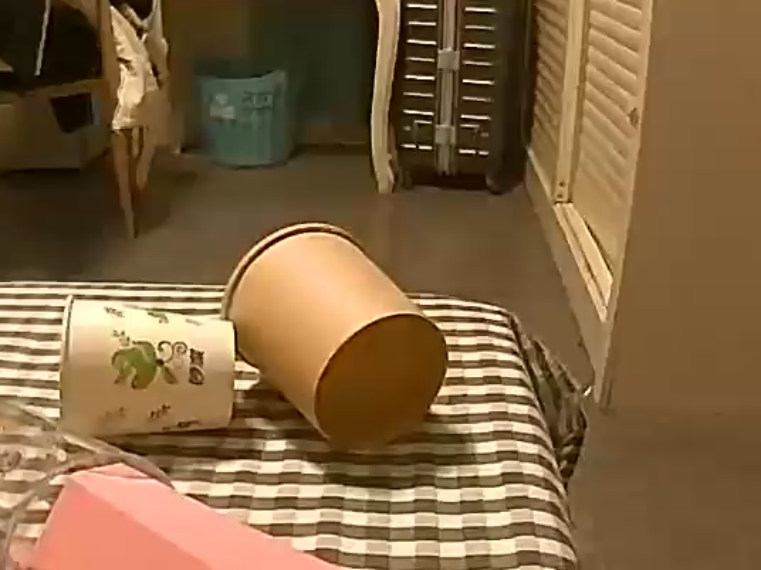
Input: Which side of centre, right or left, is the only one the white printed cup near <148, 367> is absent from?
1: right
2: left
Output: 1
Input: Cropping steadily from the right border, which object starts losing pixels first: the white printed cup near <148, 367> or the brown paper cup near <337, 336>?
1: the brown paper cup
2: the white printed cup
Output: 1
